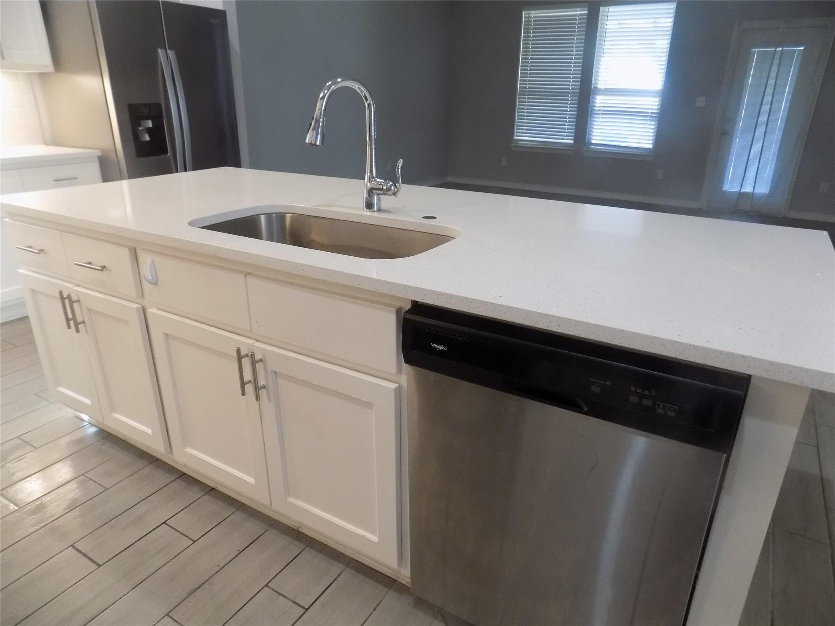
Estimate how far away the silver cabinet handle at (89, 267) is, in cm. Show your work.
Endpoints: (74, 262), (106, 269)
True size ≈ 9.8 cm
Size in pixels = √((106 - 74)² + (269 - 262)²) = 33 px
Focal length ≈ 560 px
Depth = focal length × true size / size in pixels = 560 × 9.8 / 33 = 166.3 cm
